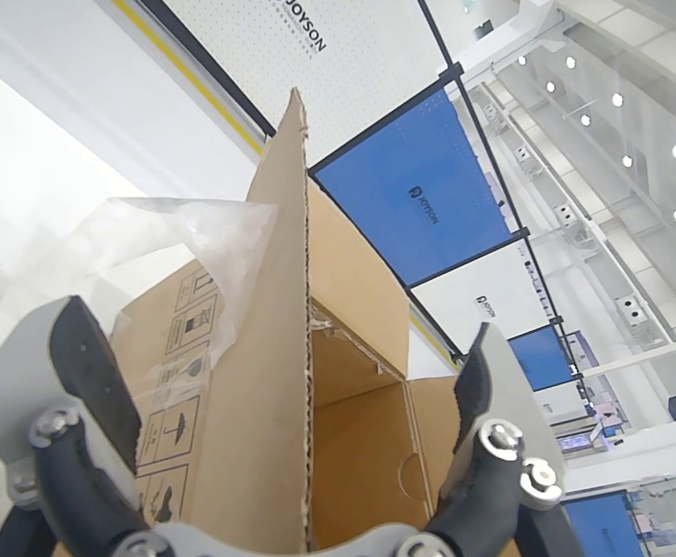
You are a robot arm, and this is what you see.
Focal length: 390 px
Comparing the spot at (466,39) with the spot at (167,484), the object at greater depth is the spot at (466,39).
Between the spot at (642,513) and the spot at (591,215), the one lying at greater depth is the spot at (591,215).
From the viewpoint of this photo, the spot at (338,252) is 41 cm away.
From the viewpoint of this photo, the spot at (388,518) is 40 cm away.
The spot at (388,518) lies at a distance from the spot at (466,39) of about 646 cm.
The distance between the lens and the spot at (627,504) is 449 cm.
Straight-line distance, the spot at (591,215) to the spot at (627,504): 401 cm.
